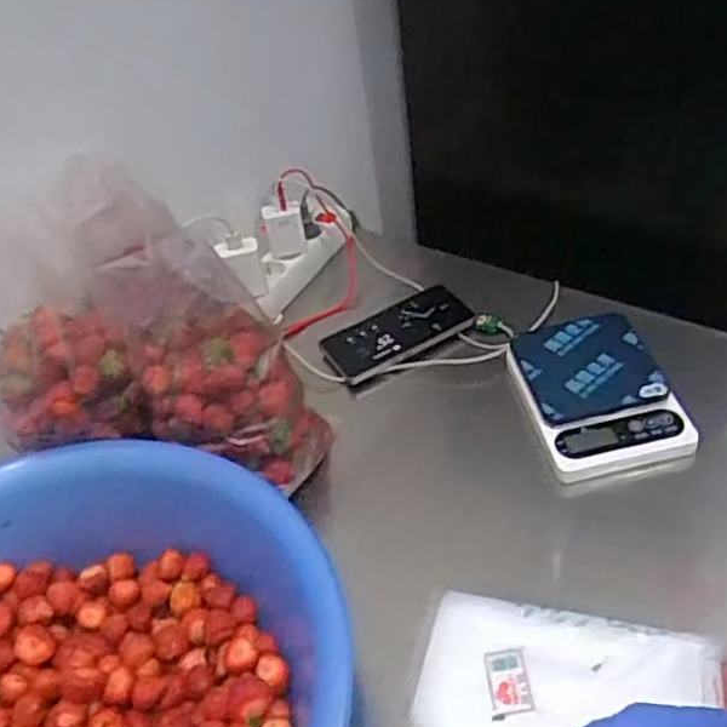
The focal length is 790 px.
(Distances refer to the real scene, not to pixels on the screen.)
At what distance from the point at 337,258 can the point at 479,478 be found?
0.356 metres

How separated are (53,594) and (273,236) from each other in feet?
1.511

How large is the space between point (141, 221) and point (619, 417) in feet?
1.541

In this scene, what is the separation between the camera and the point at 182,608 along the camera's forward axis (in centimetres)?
63.1

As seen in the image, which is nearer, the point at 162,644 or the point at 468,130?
the point at 162,644

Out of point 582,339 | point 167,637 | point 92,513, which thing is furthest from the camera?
point 582,339

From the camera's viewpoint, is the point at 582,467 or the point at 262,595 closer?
the point at 262,595

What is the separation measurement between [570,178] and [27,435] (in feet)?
2.281

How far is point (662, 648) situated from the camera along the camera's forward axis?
0.579 m

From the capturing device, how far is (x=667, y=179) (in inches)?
38.39

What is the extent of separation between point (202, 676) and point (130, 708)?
5.4cm

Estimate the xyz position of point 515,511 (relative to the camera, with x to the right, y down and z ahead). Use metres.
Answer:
(0.145, 0.141, 0.752)

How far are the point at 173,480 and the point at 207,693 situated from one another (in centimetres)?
16.6

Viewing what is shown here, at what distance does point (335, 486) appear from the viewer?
0.786m

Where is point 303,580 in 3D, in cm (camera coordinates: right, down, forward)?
(-4.3, 15.8, 58.5)

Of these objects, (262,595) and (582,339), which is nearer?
(262,595)

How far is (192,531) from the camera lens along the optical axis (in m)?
0.670

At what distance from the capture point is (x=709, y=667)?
56.1cm

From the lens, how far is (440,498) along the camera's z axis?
2.535 ft

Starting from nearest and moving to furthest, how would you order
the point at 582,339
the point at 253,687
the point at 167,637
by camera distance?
the point at 253,687 < the point at 167,637 < the point at 582,339

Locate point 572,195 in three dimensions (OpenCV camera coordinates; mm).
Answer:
(281, -225, 1039)

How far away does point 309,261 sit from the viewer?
38.00 inches

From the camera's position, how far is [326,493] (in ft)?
2.547
